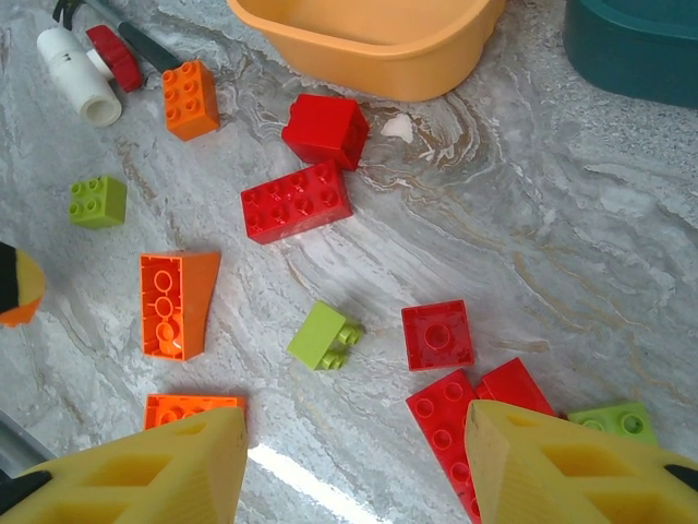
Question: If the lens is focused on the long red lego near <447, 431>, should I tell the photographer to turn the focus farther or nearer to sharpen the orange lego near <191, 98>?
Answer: Farther.

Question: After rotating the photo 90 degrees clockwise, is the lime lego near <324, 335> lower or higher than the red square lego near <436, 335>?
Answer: Higher.

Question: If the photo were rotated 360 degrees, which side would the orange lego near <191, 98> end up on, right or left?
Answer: Left.

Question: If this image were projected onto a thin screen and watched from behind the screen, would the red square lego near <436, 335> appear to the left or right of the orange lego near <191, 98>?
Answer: Left.

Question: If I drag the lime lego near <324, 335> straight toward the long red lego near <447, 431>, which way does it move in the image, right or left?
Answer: Right.

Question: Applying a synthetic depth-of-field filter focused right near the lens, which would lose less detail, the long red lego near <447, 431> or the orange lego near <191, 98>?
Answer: The long red lego.

